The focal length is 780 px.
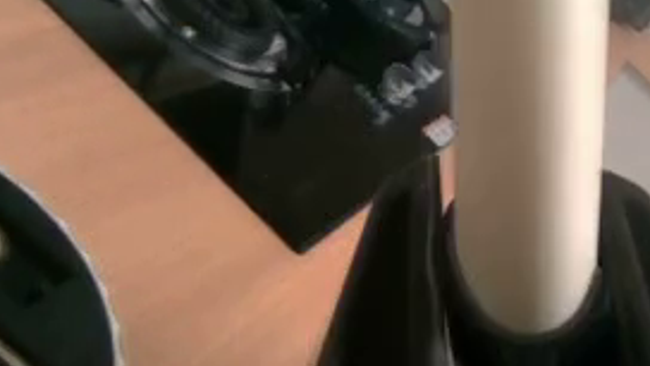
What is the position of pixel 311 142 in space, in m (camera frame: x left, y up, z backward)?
(0.009, 0.034, -0.678)

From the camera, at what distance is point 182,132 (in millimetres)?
585

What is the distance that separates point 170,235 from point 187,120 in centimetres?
12.1

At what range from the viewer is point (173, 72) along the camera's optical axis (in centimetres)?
63.0

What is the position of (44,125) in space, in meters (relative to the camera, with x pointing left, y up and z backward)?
(0.169, 0.034, -0.510)

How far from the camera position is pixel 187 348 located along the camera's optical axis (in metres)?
0.451

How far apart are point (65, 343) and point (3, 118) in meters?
0.339

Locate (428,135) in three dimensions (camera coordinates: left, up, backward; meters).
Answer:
(-0.110, 0.049, -0.810)

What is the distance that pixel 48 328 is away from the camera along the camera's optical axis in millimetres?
191

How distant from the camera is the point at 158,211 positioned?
51.5 cm

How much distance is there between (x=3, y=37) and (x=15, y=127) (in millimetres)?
84

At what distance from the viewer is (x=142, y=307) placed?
17.78 inches

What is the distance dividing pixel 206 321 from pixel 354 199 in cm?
21.7

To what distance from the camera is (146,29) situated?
2.122 feet

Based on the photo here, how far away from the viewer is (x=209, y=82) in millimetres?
648

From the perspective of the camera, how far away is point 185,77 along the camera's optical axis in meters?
0.633

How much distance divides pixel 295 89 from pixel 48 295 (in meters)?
0.536
